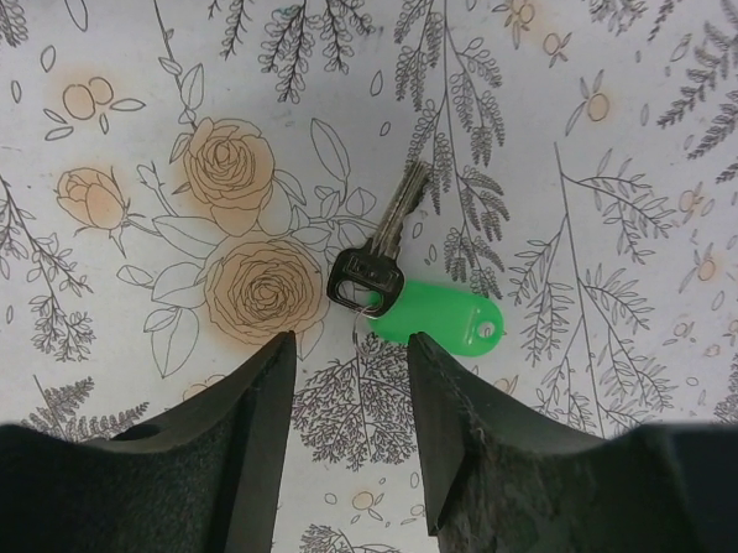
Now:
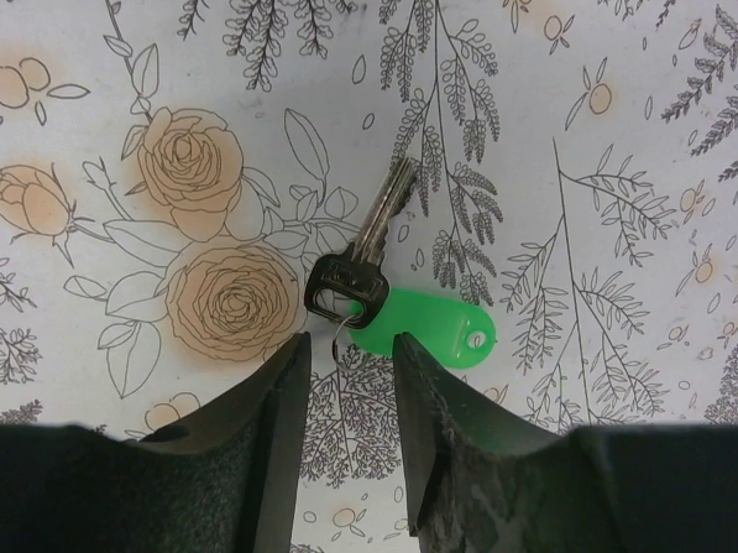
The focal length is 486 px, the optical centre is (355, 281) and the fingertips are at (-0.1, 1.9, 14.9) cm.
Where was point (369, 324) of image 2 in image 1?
[386, 313]
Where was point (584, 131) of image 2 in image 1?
[583, 137]
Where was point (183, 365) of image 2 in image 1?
[218, 349]
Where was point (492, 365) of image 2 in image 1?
[502, 356]
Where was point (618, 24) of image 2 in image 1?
[612, 39]
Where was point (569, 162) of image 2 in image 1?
[570, 165]
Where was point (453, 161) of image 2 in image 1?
[462, 164]
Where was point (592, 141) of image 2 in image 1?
[592, 146]
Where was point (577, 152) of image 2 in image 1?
[578, 156]
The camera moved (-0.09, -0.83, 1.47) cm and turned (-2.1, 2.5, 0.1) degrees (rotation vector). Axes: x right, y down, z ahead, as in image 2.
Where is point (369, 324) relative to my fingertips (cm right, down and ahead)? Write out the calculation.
Same point in image 1: (386, 313)
Lens distortion: small
With the camera's turn undone = (386, 313) rotated by (2.1, -2.5, -0.1) degrees = (365, 295)
Disparity in y = 295 − 324 = -29 px
Pixels from centre = 295 − 281 = 14 px
Depth = (focal length × move down − pixels from centre × move ahead) / disparity = (486 × (-0.83) − 14 × 1.47) / (-29) = (-403.38 − 20.58) / (-29) = -423.96 / (-29) = 14.6 cm
Right of the camera = (x − centre x) × depth / focal length = (369 − 355) × 14.6 / 486 = 0.4 cm
Down from the camera = (y − centre y) × depth / focal length = (324 − 281) × 14.6 / 486 = 1.3 cm
Offset = (right, down, depth) − fingertips = (0.4, 1.3, 14.6) − (-0.1, 1.9, 14.9) = (0.5, -0.6, -0.3) cm
Between the fingers? yes
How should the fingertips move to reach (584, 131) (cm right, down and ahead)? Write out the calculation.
Same point in image 1: (583, 137)
Lens distortion: small
With the camera's turn undone = (583, 137) rotated by (2.1, -2.5, -0.1) degrees = (560, 120)
Disparity in x = 560 − 584 = -24 px
Pixels from centre = 560 − 355 = 205 px
Depth = (focal length × move right − pixels from centre × move ahead) / disparity = (486 × (-0.09) − 205 × 1.47) / (-24) = (-43.74 − 301.35) / (-24) = -345.09 / (-24) = 14.4 cm
Right of the camera = (x − centre x) × depth / focal length = (584 − 355) × 14.4 / 486 = 6.8 cm
Down from the camera = (y − centre y) × depth / focal length = (131 − 281) × 14.4 / 486 = -4.4 cm
Offset = (right, down, depth) − fingertips = (6.8, -4.4, 14.4) − (-0.1, 1.9, 14.9) = (6.9, -6.3, -0.5) cm
Between the fingers? no
